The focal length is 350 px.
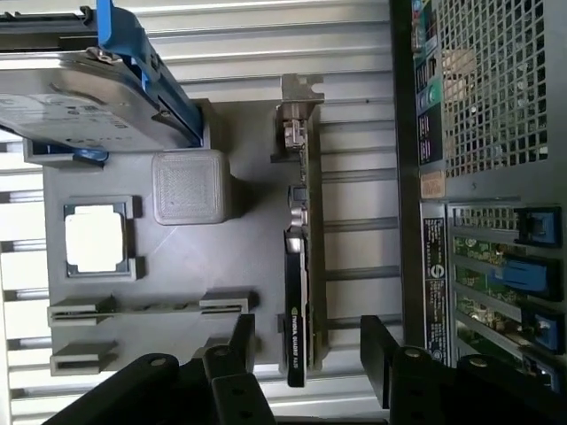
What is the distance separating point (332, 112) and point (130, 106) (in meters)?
0.16

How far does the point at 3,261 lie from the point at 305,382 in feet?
0.83

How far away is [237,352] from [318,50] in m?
0.25

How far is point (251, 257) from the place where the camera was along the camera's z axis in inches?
10.76

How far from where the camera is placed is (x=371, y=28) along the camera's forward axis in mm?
278

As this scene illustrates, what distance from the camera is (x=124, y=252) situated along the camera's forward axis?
25.9 cm

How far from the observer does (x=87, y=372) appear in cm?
24.9

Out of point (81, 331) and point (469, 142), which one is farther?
point (81, 331)

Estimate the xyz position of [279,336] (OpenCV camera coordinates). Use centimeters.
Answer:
(-0.4, 9.4, 27.5)

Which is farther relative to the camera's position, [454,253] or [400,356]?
[454,253]

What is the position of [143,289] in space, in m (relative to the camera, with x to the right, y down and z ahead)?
(-0.109, 0.057, 0.272)

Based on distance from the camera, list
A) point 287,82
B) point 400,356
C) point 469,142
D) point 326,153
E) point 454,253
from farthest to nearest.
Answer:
1. point 326,153
2. point 454,253
3. point 469,142
4. point 287,82
5. point 400,356

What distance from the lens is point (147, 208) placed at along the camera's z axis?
270mm

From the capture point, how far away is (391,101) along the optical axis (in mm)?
278

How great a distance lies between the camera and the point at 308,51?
0.28m

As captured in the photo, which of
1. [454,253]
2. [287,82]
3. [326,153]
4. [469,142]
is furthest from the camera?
[326,153]

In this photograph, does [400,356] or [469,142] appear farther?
[469,142]

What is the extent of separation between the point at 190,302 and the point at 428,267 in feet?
0.60

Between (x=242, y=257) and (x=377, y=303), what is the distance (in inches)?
4.52

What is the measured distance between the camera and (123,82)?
14.1cm

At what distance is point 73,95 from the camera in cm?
15.1

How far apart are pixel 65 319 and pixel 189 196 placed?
0.612ft

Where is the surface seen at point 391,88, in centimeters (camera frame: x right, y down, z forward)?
(8.5, -10.2, 27.8)
